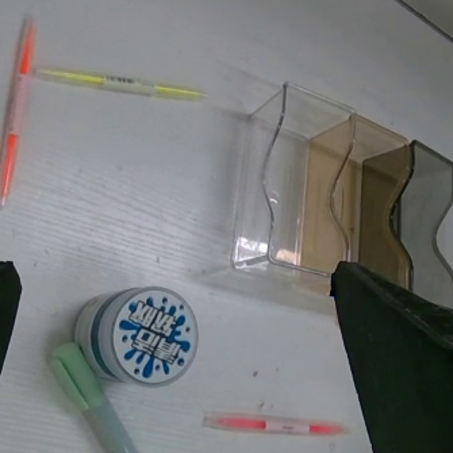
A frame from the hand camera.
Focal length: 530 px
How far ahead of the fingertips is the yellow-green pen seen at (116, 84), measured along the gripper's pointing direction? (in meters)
0.28 meters.
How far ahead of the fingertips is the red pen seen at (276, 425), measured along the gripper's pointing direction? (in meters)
0.06 meters.
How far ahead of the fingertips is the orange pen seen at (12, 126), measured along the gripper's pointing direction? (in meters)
0.21 meters.
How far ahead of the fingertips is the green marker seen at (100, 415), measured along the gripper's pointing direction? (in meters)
0.04 meters.
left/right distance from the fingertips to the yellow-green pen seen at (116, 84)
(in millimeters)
Something like 58 millimeters left.
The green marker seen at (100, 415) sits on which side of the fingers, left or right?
My answer: left.
